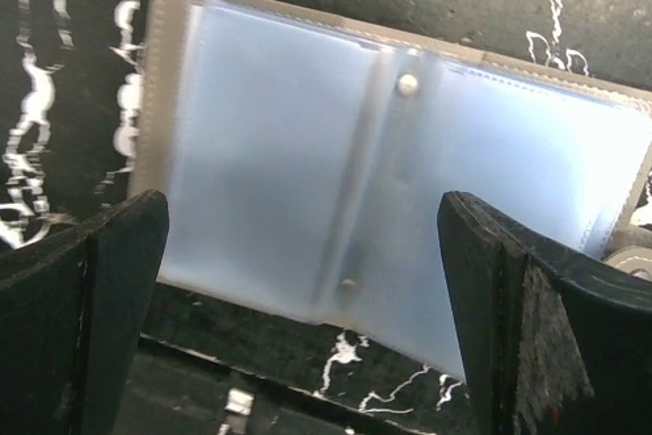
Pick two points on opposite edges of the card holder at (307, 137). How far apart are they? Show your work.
Real span: about 10.3 cm
Edge pixels: (344, 326), (417, 35)
Apparent span = sqrt((417 - 344)^2 + (326 - 35)^2) = 300 px
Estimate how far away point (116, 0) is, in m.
0.163
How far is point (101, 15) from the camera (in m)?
0.165
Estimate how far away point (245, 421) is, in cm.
20.5
